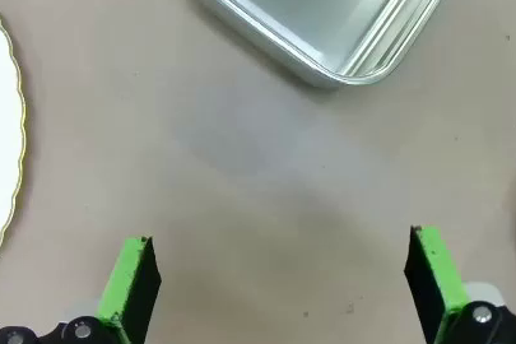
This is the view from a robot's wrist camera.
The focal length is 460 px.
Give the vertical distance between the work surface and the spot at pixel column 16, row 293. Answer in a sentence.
Measured up from the work surface, the spot at pixel column 16, row 293 is at 0.0 cm.
